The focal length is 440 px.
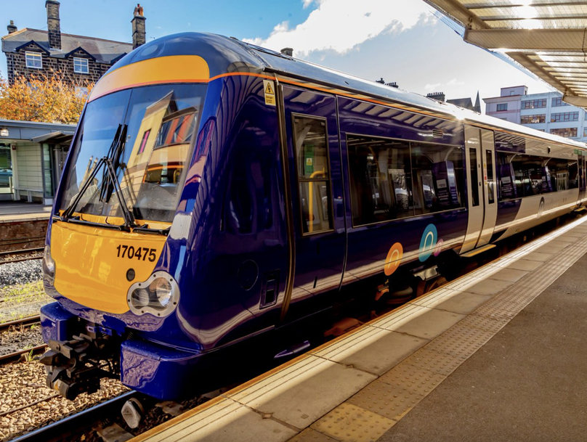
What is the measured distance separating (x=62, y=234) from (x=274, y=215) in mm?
1812

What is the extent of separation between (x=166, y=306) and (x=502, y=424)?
7.50 ft

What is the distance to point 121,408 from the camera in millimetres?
3561

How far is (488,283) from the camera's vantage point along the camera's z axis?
249 inches

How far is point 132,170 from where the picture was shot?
339 centimetres

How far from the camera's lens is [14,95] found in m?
35.3

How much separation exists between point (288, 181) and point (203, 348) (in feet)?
4.60

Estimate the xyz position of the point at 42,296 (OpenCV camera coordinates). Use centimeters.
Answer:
(-449, 135, 794)

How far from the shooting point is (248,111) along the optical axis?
320 cm

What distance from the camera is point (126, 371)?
3.07m

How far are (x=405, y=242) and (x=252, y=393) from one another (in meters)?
2.77

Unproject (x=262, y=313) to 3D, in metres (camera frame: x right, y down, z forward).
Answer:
(-0.24, 0.71, 3.38)

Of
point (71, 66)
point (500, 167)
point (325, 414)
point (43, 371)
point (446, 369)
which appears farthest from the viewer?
point (71, 66)

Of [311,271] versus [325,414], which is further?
[311,271]

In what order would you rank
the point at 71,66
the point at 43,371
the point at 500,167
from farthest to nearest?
the point at 71,66, the point at 500,167, the point at 43,371

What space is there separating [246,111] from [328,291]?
5.94 ft

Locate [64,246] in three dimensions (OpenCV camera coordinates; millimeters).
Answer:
(-1873, 208, 3627)

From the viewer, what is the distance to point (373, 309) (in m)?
5.41

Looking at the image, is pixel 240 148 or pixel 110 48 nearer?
pixel 240 148

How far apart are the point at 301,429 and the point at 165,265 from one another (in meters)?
1.36

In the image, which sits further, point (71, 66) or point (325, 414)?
point (71, 66)

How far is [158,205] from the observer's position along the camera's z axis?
321cm

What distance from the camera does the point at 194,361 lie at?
116 inches
